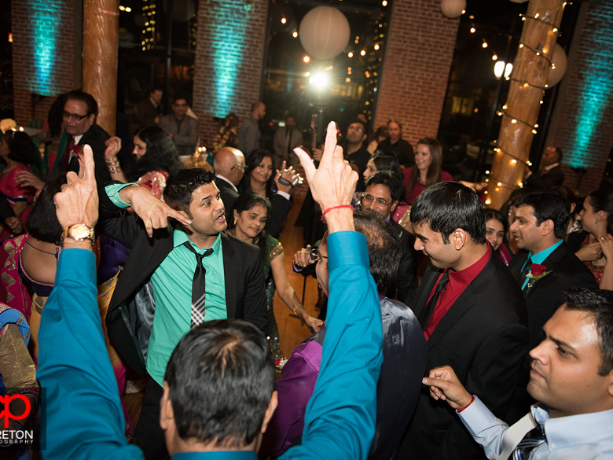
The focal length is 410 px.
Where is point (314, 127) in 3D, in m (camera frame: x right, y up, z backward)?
(0.13, 1.65, -6.65)

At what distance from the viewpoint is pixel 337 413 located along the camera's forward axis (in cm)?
81

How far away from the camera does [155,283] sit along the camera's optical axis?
2.01 m

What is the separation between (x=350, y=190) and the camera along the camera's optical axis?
2.97 feet

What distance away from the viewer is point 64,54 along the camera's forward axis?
7672 mm

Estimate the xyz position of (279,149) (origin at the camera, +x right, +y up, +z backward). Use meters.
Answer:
(-0.52, 1.54, -7.91)

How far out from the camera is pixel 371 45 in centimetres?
827

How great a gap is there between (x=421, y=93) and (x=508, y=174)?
3.70 metres

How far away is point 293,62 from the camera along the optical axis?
8.28 m

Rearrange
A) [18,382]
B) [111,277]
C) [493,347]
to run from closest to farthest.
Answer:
1. [493,347]
2. [18,382]
3. [111,277]

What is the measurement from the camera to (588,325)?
1.09 meters

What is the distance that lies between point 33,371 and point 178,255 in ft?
2.48

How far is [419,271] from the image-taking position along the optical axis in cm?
528

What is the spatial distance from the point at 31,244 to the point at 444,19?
26.0 ft

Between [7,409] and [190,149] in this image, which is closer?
[7,409]

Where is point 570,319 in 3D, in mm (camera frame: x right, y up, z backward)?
(720, -245, -1121)

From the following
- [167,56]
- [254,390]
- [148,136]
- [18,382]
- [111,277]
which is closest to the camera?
[254,390]

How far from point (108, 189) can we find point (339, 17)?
5712mm

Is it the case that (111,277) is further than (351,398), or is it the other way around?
(111,277)

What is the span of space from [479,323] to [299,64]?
7.75m

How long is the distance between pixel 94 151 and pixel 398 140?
14.5 ft

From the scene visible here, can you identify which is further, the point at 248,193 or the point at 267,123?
the point at 267,123

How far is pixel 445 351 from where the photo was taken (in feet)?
5.33
